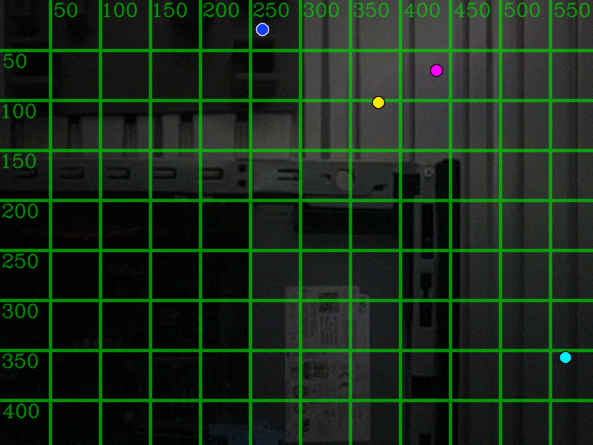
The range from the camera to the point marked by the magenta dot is 22 inches.
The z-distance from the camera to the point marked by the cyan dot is 22 inches.
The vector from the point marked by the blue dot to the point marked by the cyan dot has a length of 13 inches.
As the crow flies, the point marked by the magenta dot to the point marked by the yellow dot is 2 inches.
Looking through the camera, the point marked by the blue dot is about 21 inches away.
